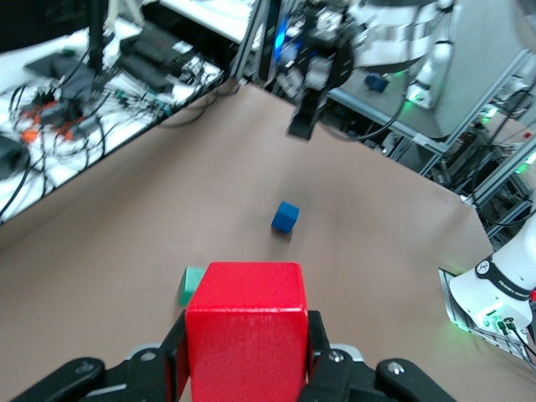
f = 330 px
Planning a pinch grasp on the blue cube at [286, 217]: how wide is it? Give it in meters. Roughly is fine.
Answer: 0.06m.
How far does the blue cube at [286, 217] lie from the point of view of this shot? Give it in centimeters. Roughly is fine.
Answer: 80cm.
